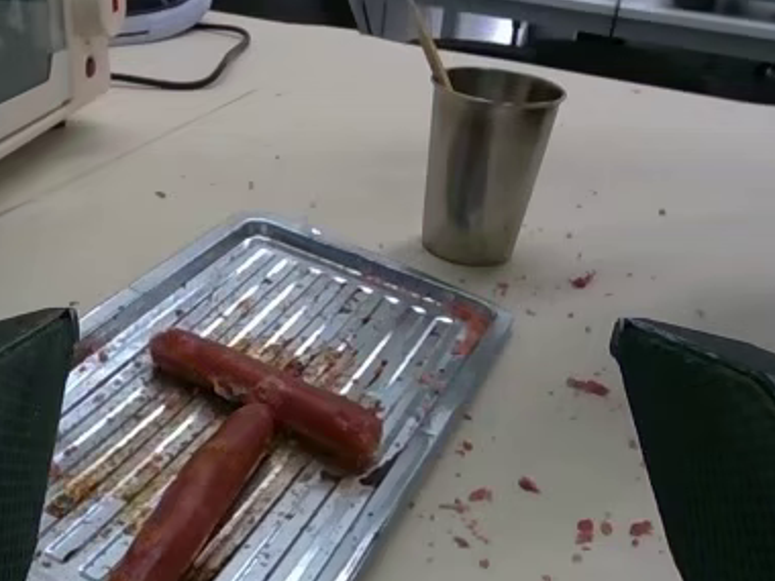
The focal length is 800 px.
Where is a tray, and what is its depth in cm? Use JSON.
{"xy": [270, 473], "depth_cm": 25.7}
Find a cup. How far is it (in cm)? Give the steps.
Position in the image: (484, 166)
Edges: (484, 264), (500, 71)
Span in pixels = √((500 - 484)² + (264 - 71)²) = 194 px
True span ≈ 9.7 cm
Distance = focal length · true span / span in pixels = 800 · 9.7 / 194 = 40.0 cm
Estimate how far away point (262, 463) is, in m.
0.262
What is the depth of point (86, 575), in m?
0.214
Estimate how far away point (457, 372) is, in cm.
30.4
